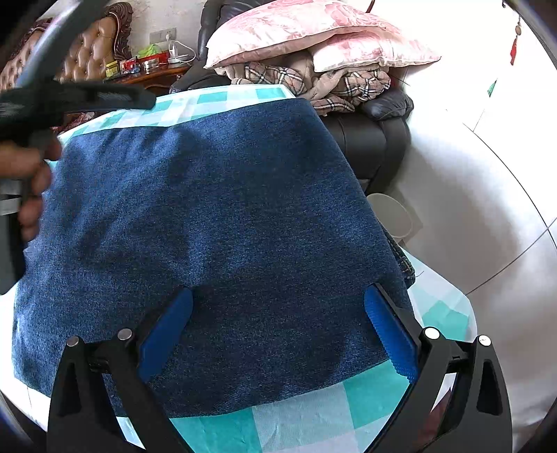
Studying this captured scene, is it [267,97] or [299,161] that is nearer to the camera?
[299,161]

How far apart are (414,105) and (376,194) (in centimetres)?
43.7

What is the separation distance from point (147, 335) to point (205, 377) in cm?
4.1

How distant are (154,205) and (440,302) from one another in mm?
284

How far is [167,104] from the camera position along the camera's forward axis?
1.061 ft

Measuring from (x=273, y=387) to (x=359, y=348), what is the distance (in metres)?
0.05

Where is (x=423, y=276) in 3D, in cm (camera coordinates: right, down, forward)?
(18.1, 5.7, 22.2)

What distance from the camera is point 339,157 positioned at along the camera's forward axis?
0.15m

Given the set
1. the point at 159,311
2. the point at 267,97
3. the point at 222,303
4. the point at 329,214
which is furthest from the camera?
the point at 267,97

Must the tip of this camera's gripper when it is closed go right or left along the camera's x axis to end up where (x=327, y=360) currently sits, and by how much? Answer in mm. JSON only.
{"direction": "right", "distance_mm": 23}

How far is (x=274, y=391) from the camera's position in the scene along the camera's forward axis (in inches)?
3.30

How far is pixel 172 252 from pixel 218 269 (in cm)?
3.2

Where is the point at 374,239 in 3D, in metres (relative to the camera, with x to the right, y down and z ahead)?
(0.058, 0.005, 0.124)

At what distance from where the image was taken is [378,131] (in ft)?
2.19

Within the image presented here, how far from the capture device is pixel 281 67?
0.55 metres

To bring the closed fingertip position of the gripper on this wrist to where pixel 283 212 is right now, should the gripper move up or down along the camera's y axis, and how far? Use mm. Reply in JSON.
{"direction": "up", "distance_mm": 48}

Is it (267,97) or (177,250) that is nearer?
(177,250)

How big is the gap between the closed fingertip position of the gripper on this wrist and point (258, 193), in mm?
65

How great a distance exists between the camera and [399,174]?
32.98 inches

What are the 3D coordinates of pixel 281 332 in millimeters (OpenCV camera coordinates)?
(1, 52, 101)

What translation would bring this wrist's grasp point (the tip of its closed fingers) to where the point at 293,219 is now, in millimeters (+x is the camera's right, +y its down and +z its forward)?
(7, -44, 4)

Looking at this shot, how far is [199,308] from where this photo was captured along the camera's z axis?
0.342 feet

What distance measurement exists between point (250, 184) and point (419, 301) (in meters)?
0.20

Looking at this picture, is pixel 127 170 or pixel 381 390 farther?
pixel 127 170

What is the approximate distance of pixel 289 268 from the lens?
0.12 m

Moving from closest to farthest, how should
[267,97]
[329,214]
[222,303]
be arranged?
[222,303] → [329,214] → [267,97]

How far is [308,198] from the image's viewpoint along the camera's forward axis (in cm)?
13.9
